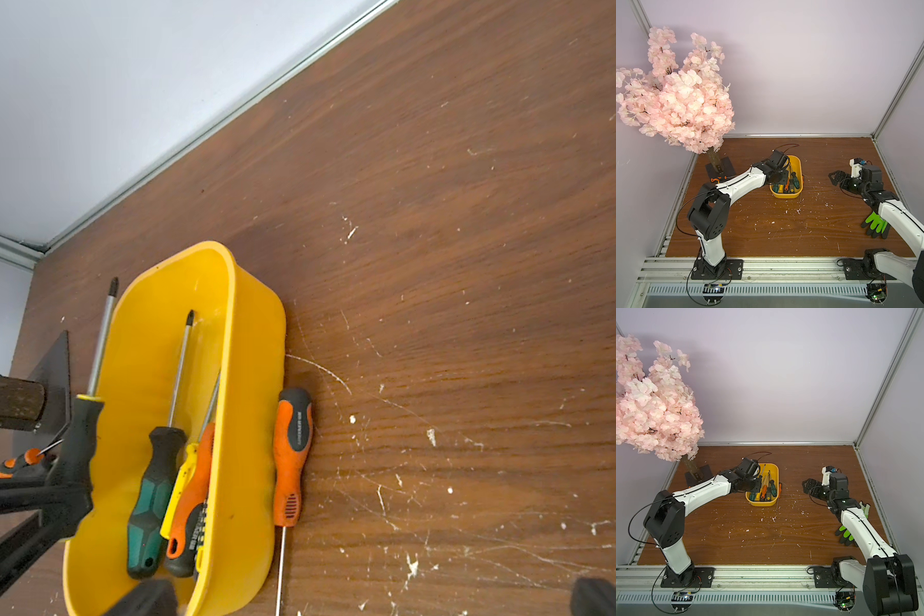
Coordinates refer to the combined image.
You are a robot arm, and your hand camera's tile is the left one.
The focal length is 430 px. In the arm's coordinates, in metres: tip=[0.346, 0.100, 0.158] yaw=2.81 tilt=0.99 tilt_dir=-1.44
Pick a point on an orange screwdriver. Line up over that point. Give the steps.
Orange screwdriver: pixel (292, 454)
Spot straight below the gripper: (526, 574)
Error right in the image ≈ -0.135 m
Error up in the image ≈ 0.064 m
Image right, in the arm's axes = (cos(yaw), sin(yaw)) = (cos(2.81), sin(2.81)) = (-0.946, 0.326)
Image up, in the arm's axes = (-sin(yaw), cos(yaw)) = (-0.326, -0.946)
Move = error right × image right + error up × image up = -0.135 × (-0.946, 0.326) + 0.064 × (-0.326, -0.946) = (0.107, -0.105) m
New position = tip + move = (0.346, 0.100) + (0.107, -0.105) = (0.453, -0.005) m
Distance to move = √(0.107² + (-0.105)²) = 0.150 m
Lined up before the move (within 0.02 m)? 0.150 ≥ 0.02, so no
